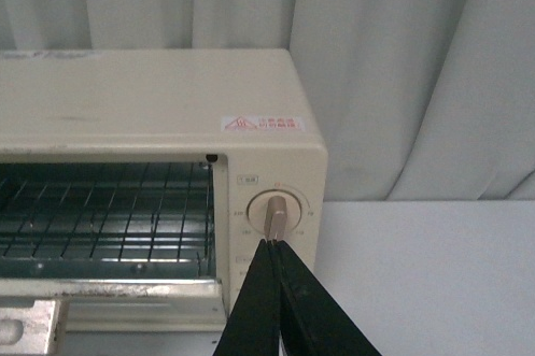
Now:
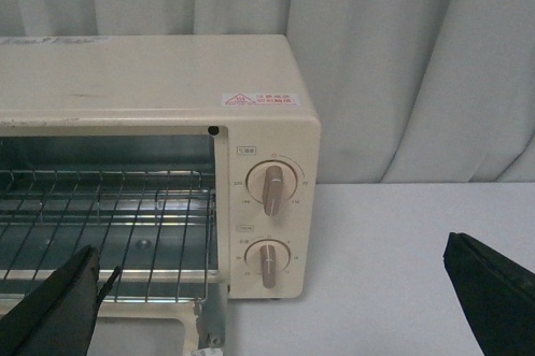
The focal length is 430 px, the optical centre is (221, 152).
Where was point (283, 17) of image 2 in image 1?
[286, 27]
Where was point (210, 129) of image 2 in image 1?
[208, 157]
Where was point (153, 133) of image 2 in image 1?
[147, 161]
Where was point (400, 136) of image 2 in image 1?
[408, 152]
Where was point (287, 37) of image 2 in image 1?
[291, 51]
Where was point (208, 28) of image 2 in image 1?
[207, 39]
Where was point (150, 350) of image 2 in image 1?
out of view
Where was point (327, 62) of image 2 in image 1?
[332, 77]
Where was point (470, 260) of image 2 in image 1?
on the gripper
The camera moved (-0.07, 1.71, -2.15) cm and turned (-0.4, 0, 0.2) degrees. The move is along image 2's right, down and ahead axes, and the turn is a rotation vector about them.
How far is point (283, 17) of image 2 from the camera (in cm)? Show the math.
Same point in image 1: (286, 27)
Lens distortion: small
Corrected for the turn = (286, 27) rotated by (0.4, 0, -0.2) degrees = (286, 24)
Parallax in y = 24 - 17 = 7 px, too small to triangulate
Depth by eye ≈ 45.4 cm
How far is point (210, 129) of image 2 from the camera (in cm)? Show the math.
Same point in image 1: (208, 157)
Lens distortion: small
Corrected for the turn = (208, 157) rotated by (0.4, 0, -0.2) degrees = (208, 154)
Parallax in y = 154 - 129 = 25 px
Pixels from centre = 154 - 152 = 2 px
Depth = (focal length * move down - pixels from centre * move ahead) / parallax = (430 * 1.71 - 2 * (-2.15)) / 25 = (735.3 - (-4.3)) / 25 = 739.6 / 25 = 29.6 cm
